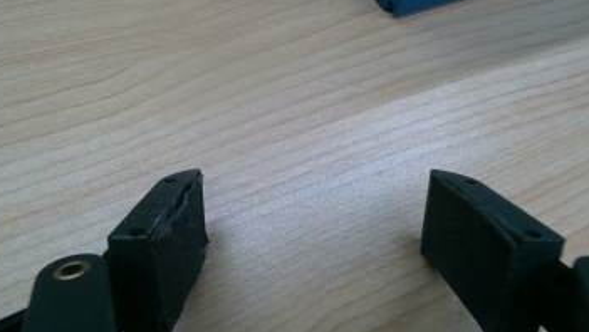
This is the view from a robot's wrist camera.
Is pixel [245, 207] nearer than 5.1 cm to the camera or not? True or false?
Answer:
False
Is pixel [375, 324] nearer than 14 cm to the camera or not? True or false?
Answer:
True
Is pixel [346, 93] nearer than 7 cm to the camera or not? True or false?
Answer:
False
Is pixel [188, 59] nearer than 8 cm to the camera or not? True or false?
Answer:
False
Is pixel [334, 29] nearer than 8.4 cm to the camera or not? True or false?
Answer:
False
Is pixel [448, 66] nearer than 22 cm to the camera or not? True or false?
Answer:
True
